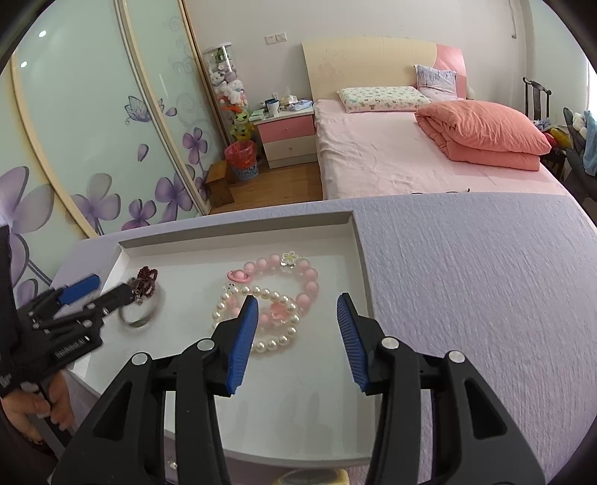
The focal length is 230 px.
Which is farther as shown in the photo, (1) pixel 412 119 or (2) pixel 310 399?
(1) pixel 412 119

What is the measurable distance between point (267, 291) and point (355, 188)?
2.229ft

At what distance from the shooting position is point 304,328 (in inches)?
6.92

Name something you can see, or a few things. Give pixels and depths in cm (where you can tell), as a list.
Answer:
- pearl bracelet (261, 309)
- pink bead bracelet (298, 276)
- lavender tablecloth (466, 280): 17.2 cm

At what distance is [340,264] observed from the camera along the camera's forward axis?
0.21 metres

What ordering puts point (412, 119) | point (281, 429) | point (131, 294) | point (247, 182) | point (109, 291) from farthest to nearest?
point (247, 182) > point (412, 119) > point (131, 294) > point (109, 291) > point (281, 429)

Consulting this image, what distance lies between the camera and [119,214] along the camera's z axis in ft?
2.74

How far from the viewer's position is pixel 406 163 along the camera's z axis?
0.86 m

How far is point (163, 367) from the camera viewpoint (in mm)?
67

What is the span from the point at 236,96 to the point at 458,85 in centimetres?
196.6

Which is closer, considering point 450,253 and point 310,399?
point 310,399

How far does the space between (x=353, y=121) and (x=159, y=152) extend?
3.902 feet

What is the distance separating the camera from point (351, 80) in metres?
1.52

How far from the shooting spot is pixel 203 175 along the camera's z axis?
1614 mm

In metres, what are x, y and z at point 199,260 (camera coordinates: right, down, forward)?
(-0.113, 0.021, 0.249)

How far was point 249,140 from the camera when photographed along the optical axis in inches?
70.12

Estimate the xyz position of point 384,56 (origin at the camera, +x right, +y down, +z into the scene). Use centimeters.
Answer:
(70.8, -152.1, 132.9)

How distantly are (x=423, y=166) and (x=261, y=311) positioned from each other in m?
0.94
